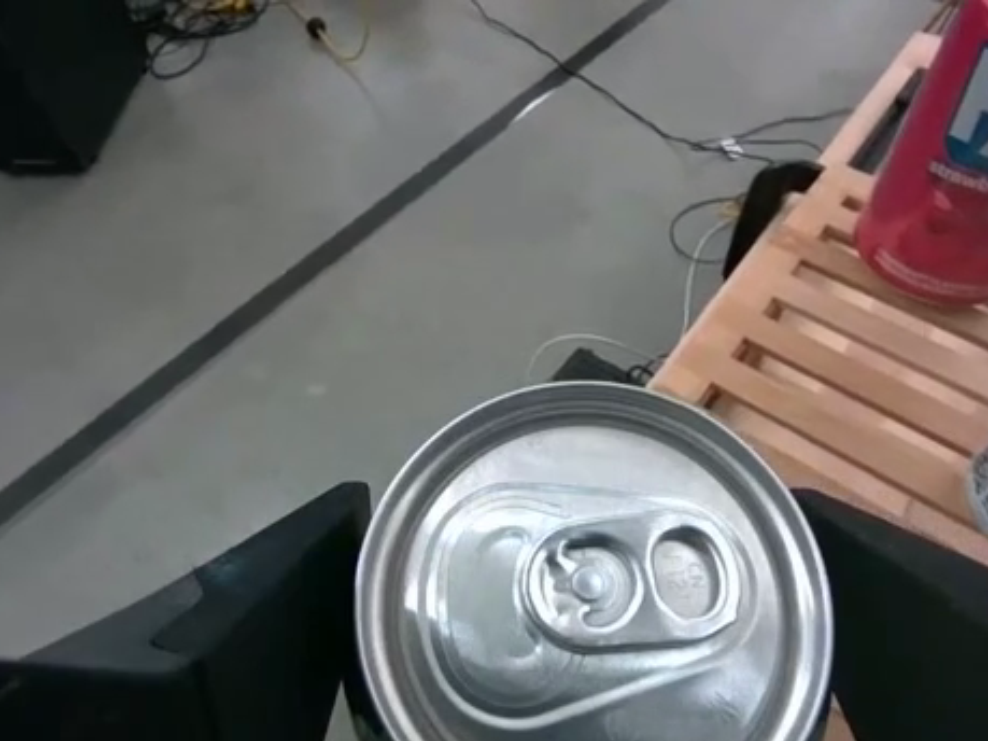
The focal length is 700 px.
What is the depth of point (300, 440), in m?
1.411
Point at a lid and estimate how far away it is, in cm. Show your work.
Location: (590, 599)
Edges: (358, 579), (823, 579)
Apparent span = 823 - 358 = 465 px
Real span ~ 5.7 cm
Depth = focal length * real span / apparent span = 700 * 5.7 / 465 = 8.6 cm
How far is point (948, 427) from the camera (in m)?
0.246
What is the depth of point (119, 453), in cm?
140.2
